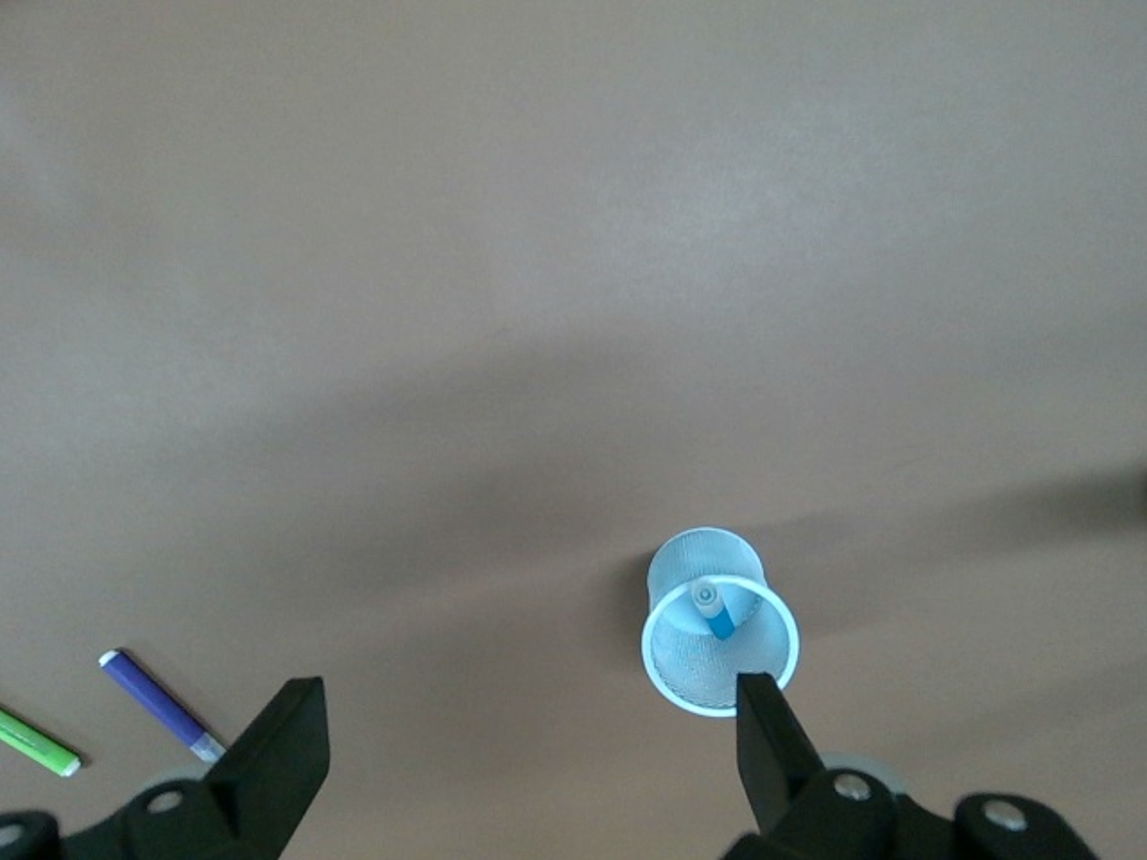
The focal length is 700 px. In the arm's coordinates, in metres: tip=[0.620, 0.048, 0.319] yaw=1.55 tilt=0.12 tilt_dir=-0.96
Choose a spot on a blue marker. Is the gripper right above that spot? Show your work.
Blue marker: at (714, 613)
Spot straight below the gripper: (601, 434)
Gap right in the picture: about 0.079 m
Gap up in the picture: about -0.124 m
Picture right, in the arm's axes = (cos(yaw), sin(yaw)) = (cos(1.55), sin(1.55)) = (0.021, 1.000)
Picture up, in the arm's axes = (-sin(yaw), cos(yaw)) = (-1.000, 0.021)
Move = gap right * picture right + gap up * picture up = 0.079 * (0.021, 1.000) + (-0.124) * (-1.000, 0.021) = (0.126, 0.076) m
Target = tip + move = (0.620, 0.048) + (0.126, 0.076) = (0.746, 0.124) m
Length of the move = sqrt(0.126^2 + 0.076^2) = 0.147 m
Lined up (within 0.02 m)? 0.147 >= 0.02, so no
